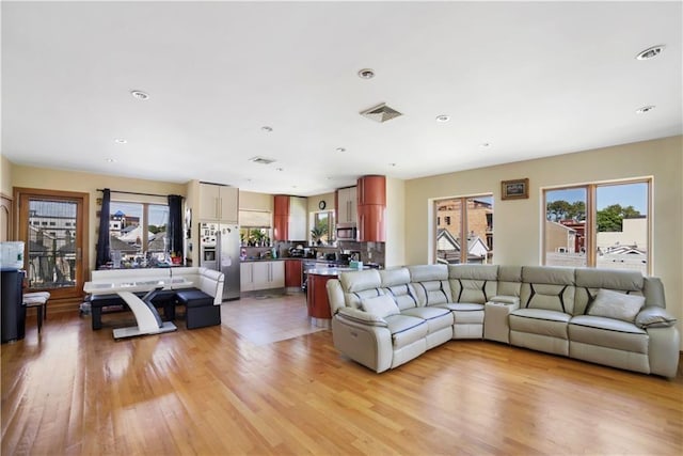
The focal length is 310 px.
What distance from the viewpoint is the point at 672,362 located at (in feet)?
10.2

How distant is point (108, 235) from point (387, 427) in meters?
6.30

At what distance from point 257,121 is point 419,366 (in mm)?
3216

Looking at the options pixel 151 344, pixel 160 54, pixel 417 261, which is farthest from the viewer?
pixel 417 261

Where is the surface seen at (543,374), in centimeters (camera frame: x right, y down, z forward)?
(214, 154, 331)

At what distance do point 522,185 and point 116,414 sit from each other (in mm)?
5687

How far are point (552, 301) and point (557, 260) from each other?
849mm

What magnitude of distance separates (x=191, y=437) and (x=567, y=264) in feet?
17.0

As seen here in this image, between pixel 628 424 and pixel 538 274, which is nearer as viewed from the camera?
pixel 628 424

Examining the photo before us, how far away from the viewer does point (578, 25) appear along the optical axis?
1.82 m

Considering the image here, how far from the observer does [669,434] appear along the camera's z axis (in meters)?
2.28

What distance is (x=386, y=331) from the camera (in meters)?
3.36

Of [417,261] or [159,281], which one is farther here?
[417,261]

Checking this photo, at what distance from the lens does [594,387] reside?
9.89 feet

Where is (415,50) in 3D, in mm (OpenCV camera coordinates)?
(491, -1172, 2072)

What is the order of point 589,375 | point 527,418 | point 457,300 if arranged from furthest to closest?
point 457,300
point 589,375
point 527,418

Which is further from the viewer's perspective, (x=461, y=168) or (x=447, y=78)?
(x=461, y=168)

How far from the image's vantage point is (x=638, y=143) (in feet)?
13.1

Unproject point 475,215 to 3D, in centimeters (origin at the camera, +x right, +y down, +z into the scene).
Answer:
(246, -24, 575)

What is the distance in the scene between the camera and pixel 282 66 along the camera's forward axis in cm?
226

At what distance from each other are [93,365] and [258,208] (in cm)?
542

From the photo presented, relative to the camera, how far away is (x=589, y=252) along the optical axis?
14.8 ft

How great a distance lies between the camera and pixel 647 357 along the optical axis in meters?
3.22
